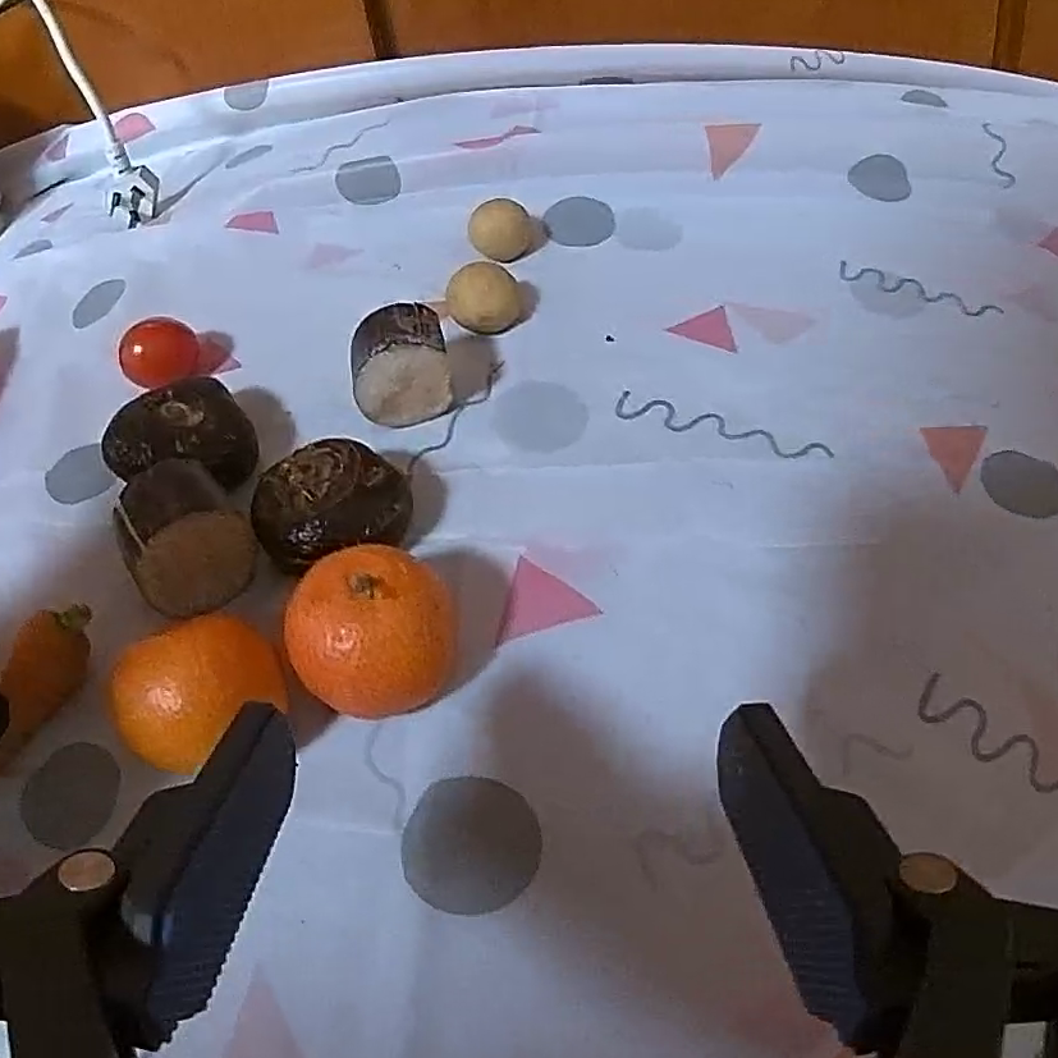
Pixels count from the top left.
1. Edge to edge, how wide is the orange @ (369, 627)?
approximately 3.9 cm
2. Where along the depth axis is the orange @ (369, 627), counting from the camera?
approximately 16.1 cm
